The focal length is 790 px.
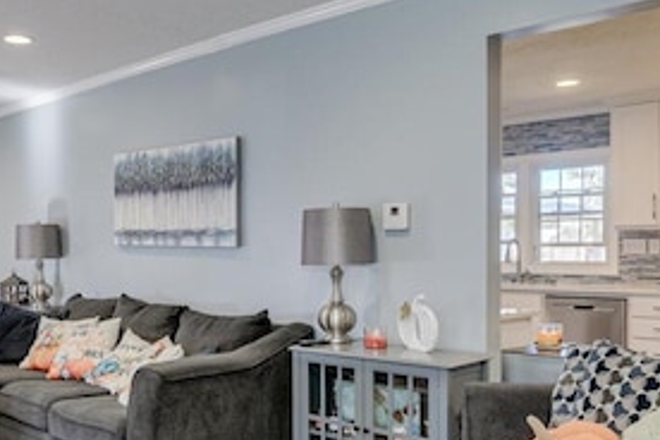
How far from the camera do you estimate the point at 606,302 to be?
597 cm

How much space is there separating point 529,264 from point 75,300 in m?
3.82

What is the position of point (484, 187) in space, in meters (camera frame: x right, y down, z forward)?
(0.62, -0.13, 3.39)

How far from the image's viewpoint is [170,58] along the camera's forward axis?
15.7ft

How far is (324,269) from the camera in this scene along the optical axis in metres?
4.03

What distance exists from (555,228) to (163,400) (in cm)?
446

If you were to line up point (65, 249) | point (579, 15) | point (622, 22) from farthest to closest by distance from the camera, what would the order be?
point (65, 249) → point (622, 22) → point (579, 15)

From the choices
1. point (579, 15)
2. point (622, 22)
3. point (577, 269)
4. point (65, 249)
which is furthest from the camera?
point (577, 269)

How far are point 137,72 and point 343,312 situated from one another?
2351mm

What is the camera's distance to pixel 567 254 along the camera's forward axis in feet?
22.2

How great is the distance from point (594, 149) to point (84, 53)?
13.4 feet

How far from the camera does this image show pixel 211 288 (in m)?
4.60

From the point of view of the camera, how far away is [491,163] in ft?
11.2

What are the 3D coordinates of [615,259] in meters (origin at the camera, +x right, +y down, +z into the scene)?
(2.20, 0.32, 6.49)

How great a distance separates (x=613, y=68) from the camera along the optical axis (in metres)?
5.30

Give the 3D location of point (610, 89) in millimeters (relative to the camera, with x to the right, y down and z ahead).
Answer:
(1975, -922, 5992)

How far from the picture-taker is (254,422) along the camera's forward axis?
3.61 metres

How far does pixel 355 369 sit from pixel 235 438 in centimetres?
65

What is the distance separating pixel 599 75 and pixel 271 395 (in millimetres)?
3244

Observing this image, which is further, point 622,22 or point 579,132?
point 579,132

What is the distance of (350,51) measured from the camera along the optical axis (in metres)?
3.91

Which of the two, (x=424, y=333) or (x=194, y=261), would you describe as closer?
(x=424, y=333)

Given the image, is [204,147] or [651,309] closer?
[204,147]
